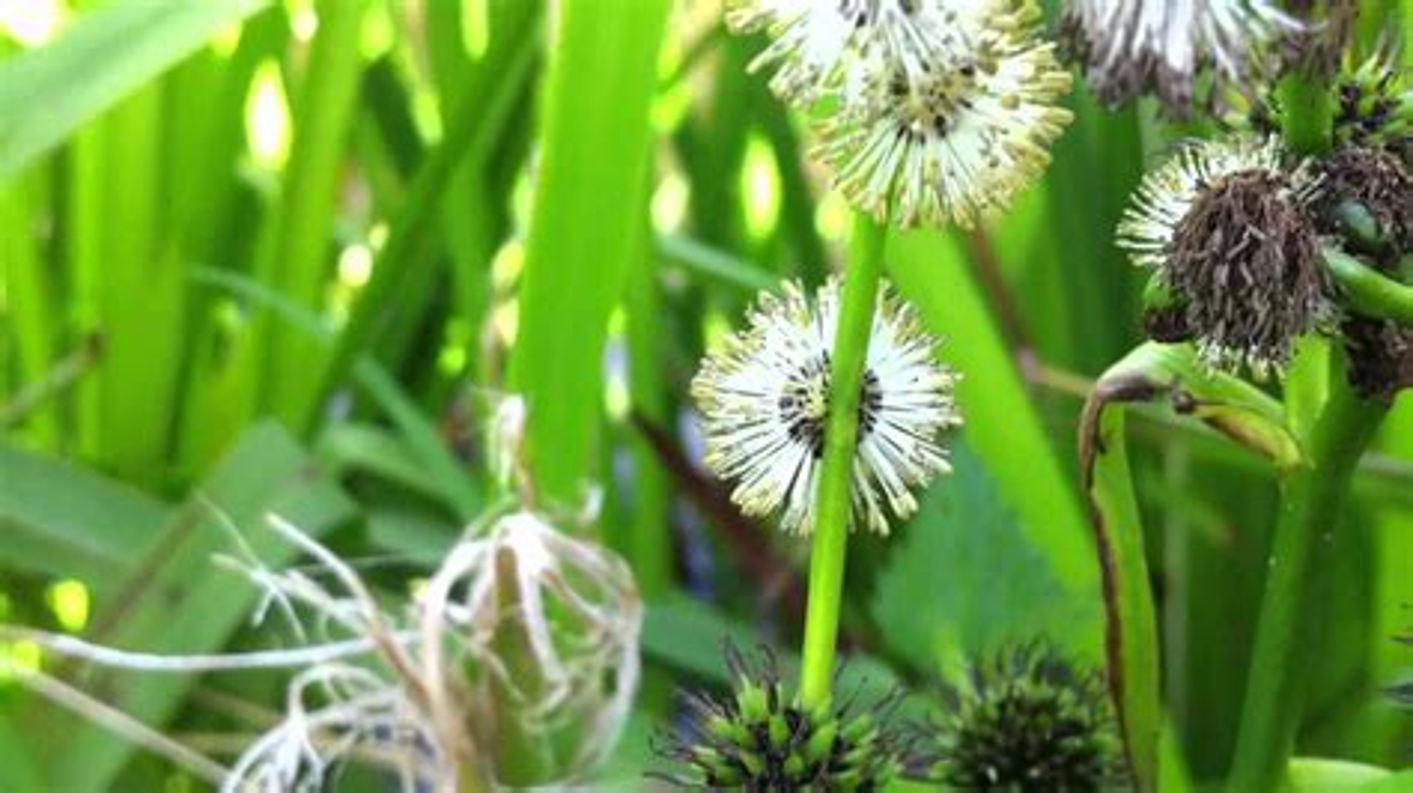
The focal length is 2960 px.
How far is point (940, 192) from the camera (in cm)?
21.5
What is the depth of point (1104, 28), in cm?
19.6
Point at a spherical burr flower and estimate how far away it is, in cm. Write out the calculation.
Pixel: (794, 409)
Endpoints: (693, 395), (958, 418)
Apparent span = √((958 - 693)² + (418 - 395)²) = 266 px
True span ≈ 2.1 cm
Depth = focal length · true span / apparent span = 2960 · 2.1 / 266 = 23.4 cm
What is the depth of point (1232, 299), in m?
0.222
